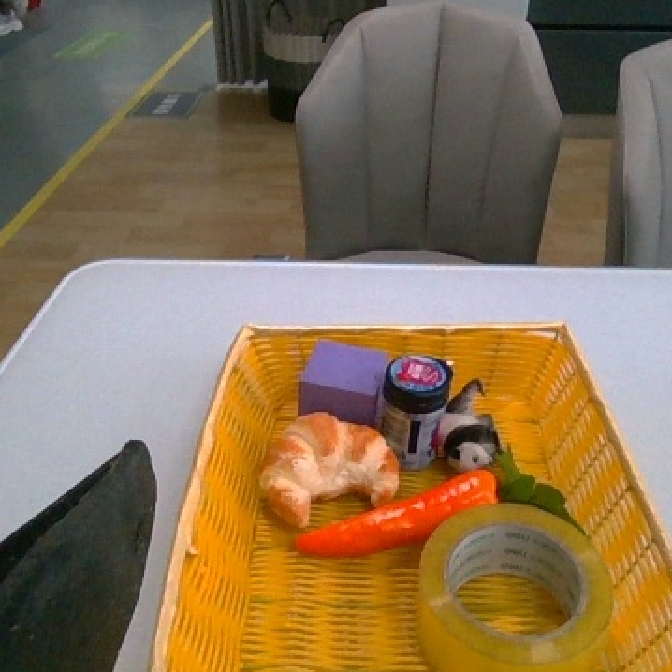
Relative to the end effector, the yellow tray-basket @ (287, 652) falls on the left.
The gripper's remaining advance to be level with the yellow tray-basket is 0.20 meters.
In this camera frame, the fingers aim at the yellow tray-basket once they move down.
